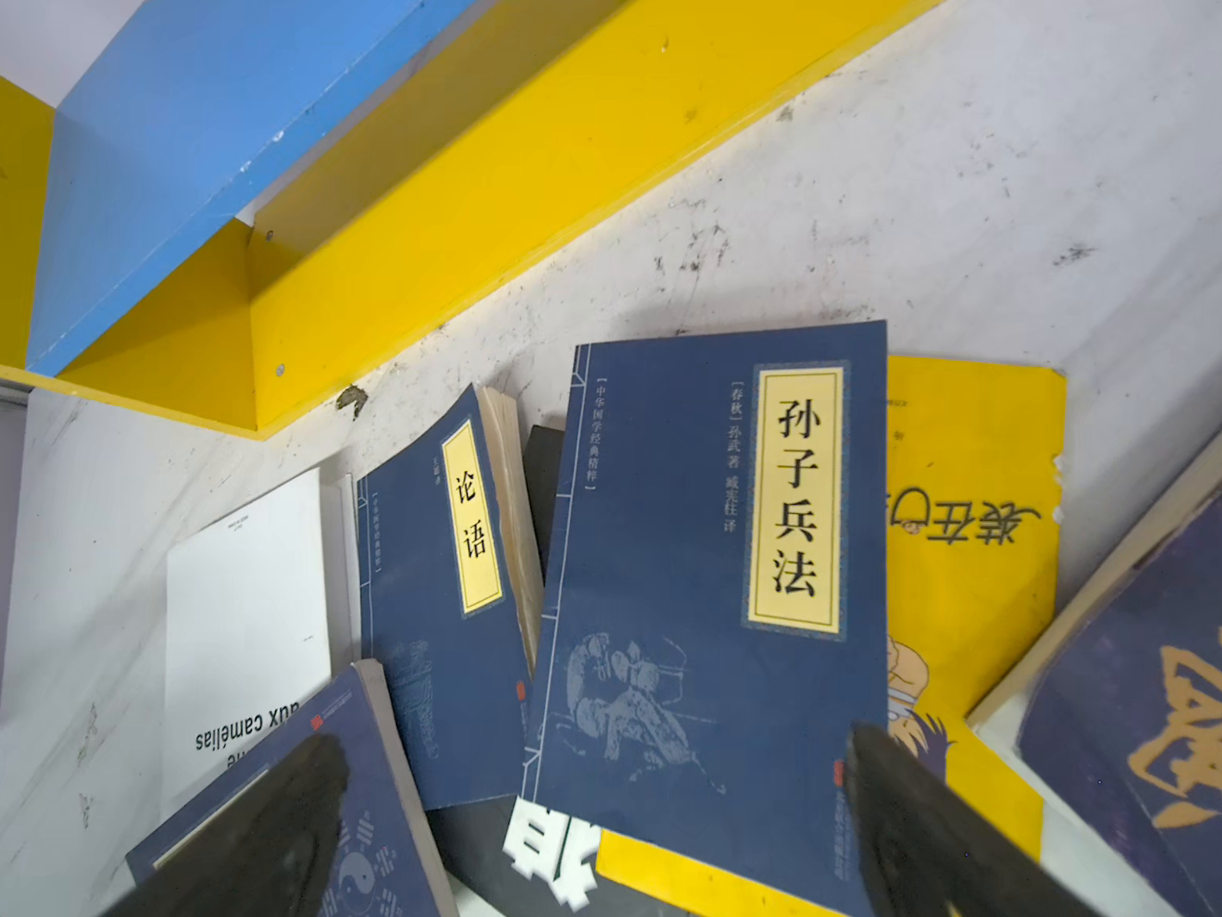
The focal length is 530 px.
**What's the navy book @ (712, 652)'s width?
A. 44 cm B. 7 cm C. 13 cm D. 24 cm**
C

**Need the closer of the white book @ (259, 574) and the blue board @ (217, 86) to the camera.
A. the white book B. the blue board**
B

